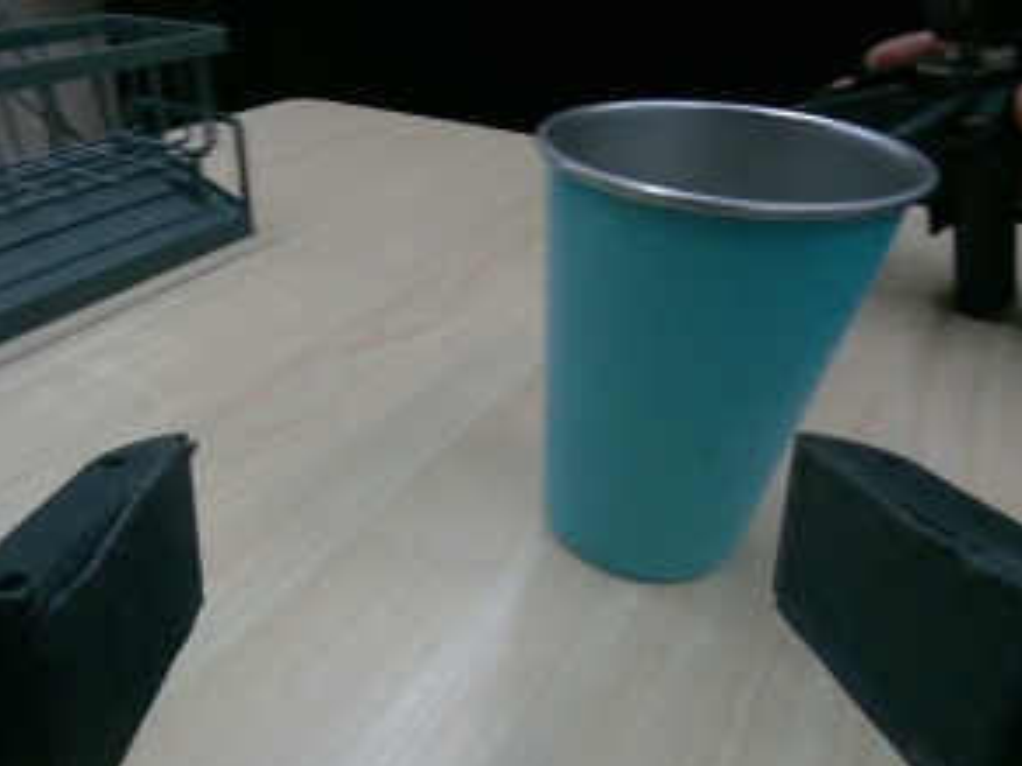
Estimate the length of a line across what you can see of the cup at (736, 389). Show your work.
Physical size ≈ 11.8 cm
Opposite edges: (736, 106), (736, 543)
Size in pixels = 543 - 106 = 437 px
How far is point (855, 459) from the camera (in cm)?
8.7
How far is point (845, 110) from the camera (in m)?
0.333
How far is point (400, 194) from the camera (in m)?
0.489
